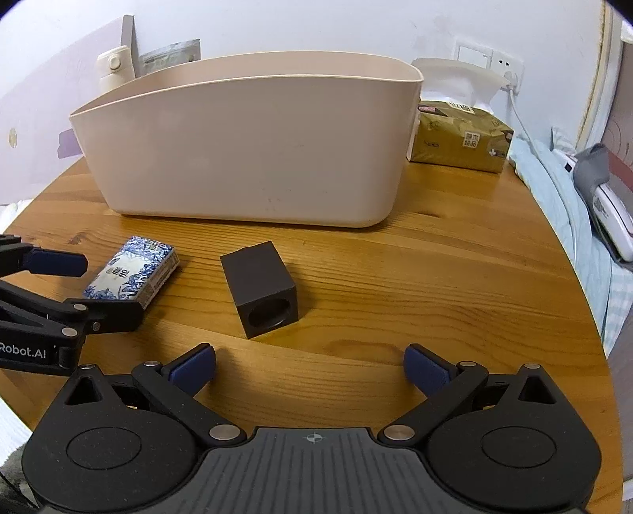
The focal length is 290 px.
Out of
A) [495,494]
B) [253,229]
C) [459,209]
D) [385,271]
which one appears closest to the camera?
[495,494]

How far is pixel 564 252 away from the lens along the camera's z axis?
22.2 centimetres

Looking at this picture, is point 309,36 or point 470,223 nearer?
point 470,223

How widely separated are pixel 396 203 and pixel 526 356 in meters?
0.17

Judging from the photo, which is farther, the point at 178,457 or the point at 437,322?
the point at 437,322

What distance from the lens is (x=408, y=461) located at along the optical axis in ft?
0.16

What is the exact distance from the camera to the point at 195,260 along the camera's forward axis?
20.8cm

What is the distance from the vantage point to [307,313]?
0.18 meters

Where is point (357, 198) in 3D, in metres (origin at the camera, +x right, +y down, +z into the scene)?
(0.029, -0.054, 0.195)

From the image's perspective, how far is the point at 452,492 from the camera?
3.8cm

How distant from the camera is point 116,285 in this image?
0.528 ft

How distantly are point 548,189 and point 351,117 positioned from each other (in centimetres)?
35.0

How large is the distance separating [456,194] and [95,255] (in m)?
0.36

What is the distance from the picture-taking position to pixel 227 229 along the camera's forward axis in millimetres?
230

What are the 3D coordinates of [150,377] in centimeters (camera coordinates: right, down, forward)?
(-5.0, 3.0, 7.6)

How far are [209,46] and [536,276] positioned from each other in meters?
0.78

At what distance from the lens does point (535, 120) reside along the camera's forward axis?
0.49 meters

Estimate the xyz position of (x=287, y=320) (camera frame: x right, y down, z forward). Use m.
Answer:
(-0.015, 0.024, 0.169)

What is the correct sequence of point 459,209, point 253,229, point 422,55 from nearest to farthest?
point 253,229
point 459,209
point 422,55

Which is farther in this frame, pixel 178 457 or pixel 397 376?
pixel 397 376

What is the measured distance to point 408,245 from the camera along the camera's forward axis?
21.9 cm

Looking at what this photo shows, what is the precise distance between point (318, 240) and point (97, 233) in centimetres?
22.0

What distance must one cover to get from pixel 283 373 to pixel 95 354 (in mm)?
128
